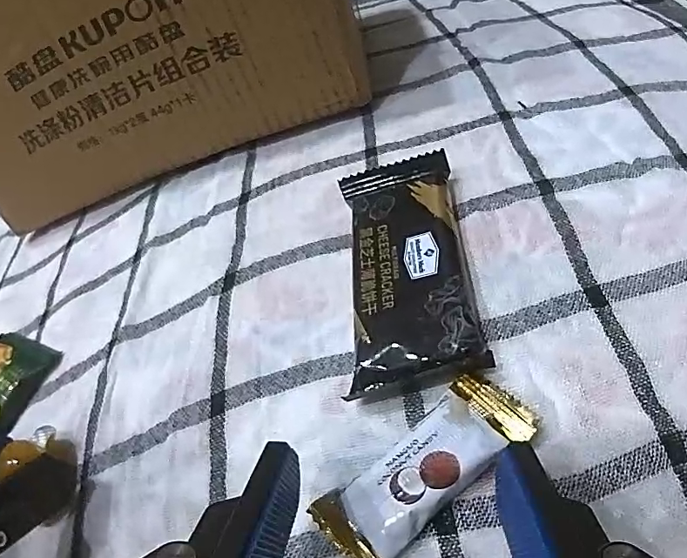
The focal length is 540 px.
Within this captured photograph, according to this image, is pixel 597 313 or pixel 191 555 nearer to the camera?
pixel 191 555

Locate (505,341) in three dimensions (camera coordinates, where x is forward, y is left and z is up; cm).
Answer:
(14.5, -4.5, -1.7)

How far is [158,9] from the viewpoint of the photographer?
0.674 ft

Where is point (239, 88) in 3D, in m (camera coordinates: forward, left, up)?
(0.237, 0.050, 0.089)

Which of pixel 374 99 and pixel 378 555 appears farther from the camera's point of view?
pixel 374 99

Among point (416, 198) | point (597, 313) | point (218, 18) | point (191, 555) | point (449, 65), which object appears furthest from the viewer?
point (449, 65)

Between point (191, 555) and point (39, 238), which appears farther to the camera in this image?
point (39, 238)

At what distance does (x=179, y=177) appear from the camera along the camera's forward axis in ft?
0.90

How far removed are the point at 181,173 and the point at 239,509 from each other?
220mm

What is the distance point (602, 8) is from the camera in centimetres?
26.7

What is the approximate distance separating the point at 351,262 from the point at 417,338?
50 mm

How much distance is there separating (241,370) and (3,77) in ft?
0.65

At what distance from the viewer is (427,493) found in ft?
0.38

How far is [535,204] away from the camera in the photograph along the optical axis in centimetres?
17.6

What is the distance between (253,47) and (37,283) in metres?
0.17

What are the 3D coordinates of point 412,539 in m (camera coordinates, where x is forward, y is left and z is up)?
(0.115, -0.015, -0.061)

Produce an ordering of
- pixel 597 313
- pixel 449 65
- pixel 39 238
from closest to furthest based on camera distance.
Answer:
pixel 597 313 < pixel 449 65 < pixel 39 238

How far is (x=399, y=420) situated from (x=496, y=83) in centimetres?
17.4

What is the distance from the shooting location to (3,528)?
0.12 metres

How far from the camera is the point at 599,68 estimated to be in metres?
0.22

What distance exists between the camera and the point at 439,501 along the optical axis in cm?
11.6

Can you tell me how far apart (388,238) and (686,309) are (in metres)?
0.10

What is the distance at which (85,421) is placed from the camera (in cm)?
18.0
